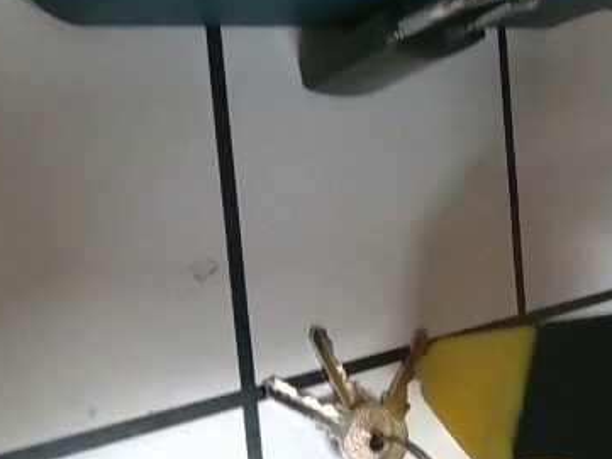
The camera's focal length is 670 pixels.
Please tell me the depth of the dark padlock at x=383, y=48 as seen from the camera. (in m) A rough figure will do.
Roughly 0.14 m.

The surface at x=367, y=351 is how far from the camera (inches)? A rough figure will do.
Roughly 7 in.

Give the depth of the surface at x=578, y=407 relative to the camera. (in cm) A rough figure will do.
Roughly 13 cm.

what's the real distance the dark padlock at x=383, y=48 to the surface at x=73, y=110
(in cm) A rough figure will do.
Roughly 6 cm.

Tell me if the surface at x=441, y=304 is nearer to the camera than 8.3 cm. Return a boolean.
False

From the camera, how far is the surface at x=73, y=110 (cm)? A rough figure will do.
Roughly 13 cm.

